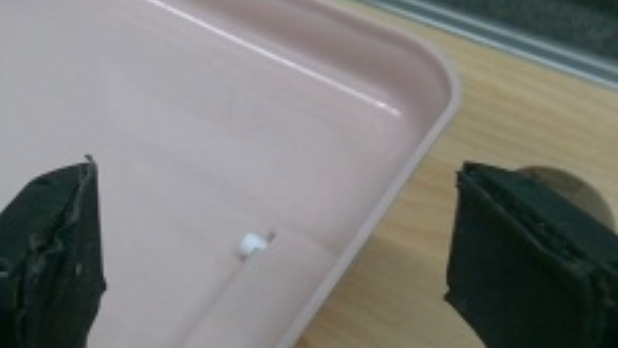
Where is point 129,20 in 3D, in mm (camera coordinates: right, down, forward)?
(-63, -54, 201)

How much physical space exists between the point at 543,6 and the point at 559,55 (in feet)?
0.434

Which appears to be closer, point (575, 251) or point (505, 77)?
point (575, 251)

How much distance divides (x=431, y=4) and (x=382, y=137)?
1.113 metres

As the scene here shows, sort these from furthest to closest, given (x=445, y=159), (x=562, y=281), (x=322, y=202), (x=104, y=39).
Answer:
(x=445, y=159) > (x=104, y=39) > (x=322, y=202) > (x=562, y=281)

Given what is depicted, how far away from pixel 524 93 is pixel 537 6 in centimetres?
101.1

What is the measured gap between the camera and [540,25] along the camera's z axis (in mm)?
1184

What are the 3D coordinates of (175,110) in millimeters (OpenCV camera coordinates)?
(-42, -20, 180)

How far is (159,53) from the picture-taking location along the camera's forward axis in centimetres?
19.3

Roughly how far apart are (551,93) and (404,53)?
0.153 meters

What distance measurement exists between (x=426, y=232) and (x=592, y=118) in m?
0.105

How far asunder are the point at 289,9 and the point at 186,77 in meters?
0.040

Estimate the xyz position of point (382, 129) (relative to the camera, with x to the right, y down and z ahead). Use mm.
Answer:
(21, -13, 181)

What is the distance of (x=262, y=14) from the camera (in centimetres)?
19.3

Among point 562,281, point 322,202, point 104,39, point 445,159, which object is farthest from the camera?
point 445,159

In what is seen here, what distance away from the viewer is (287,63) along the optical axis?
193mm

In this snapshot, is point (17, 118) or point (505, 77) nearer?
point (17, 118)

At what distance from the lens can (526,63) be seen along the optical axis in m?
0.315

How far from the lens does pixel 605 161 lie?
11.15 inches

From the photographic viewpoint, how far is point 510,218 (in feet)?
0.275

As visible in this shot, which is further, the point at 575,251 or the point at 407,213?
the point at 407,213

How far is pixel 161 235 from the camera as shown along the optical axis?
157 millimetres

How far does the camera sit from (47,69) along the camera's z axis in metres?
0.187
